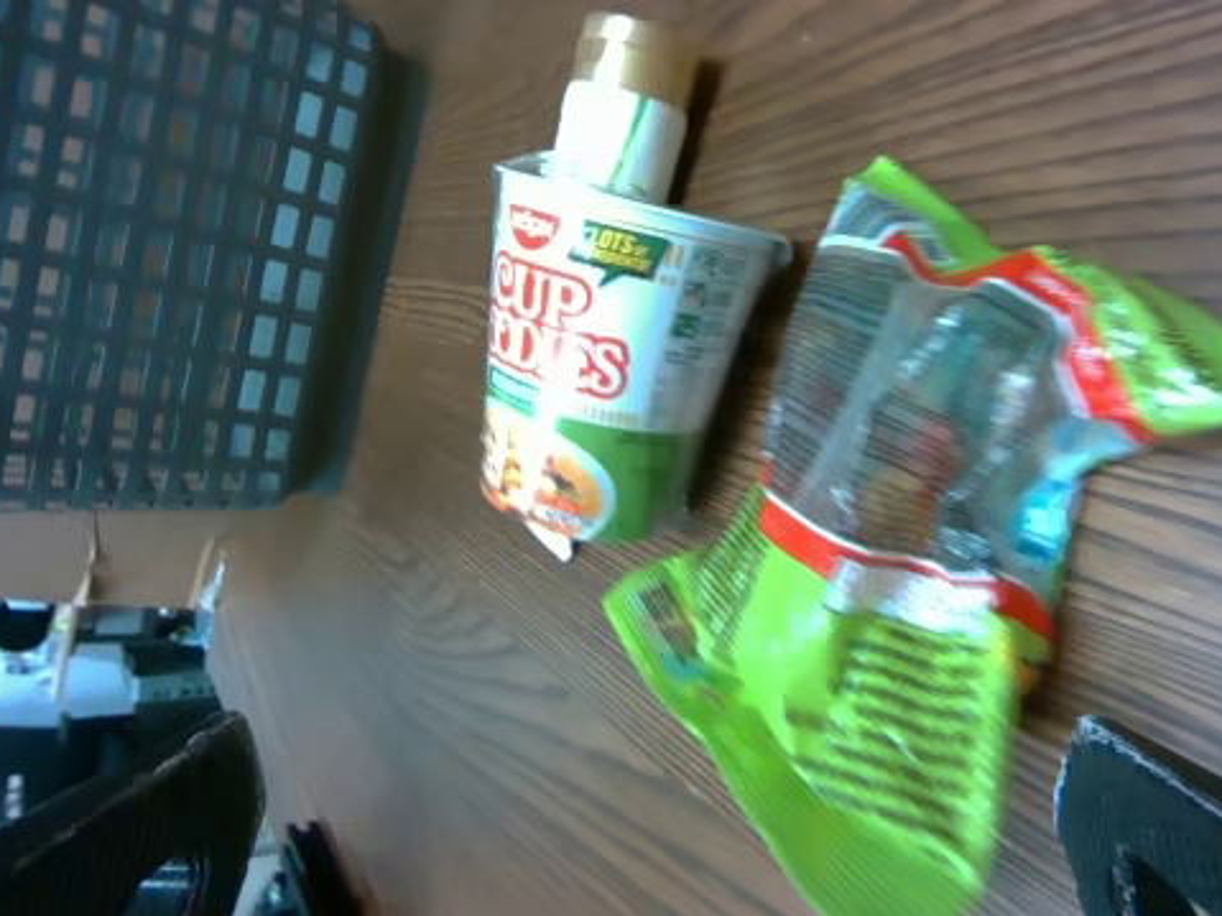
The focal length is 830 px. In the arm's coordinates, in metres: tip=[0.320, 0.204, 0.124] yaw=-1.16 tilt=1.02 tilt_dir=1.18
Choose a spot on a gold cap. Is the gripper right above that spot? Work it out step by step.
Gold cap: at (631, 54)
Going straight down, the gripper lands at: (1118, 710)
Error right in the picture ≈ -0.127 m
Error up in the picture ≈ 0.224 m
Picture right, in the arm's axes = (cos(yaw), sin(yaw)) = (cos(-1.16), sin(-1.16)) = (0.399, -0.917)
Picture up, in the arm's axes = (-sin(yaw), cos(yaw)) = (0.917, 0.399)
Move = error right × picture right + error up × picture up = -0.127 × (0.399, -0.917) + 0.224 × (0.917, 0.399) = (0.155, 0.206) m
Goal = tip + move = (0.320, 0.204) + (0.155, 0.206) = (0.475, 0.410) m
Distance to move = √(0.155² + 0.206²) = 0.258 m
Lined up (within 0.02 m)? 0.258 ≥ 0.02, so no
